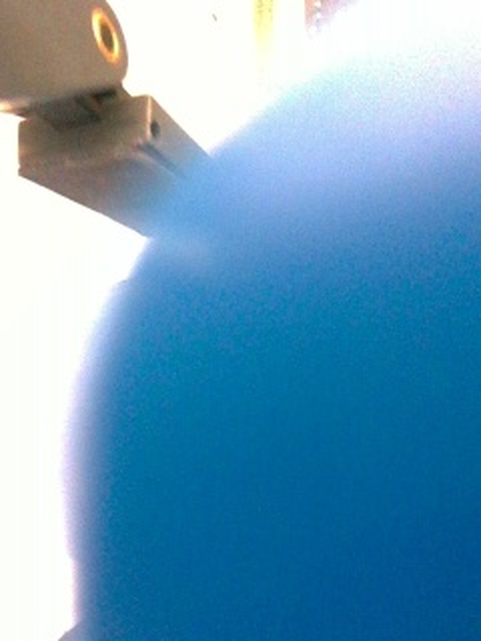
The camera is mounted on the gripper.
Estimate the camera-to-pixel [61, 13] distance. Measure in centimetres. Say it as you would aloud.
six centimetres

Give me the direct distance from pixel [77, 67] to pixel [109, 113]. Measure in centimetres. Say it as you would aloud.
one centimetre

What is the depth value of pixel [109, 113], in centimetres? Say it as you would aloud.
seven centimetres

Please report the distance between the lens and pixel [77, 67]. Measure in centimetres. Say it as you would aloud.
six centimetres

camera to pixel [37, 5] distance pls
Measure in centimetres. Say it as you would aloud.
five centimetres

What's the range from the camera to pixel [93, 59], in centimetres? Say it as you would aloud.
six centimetres

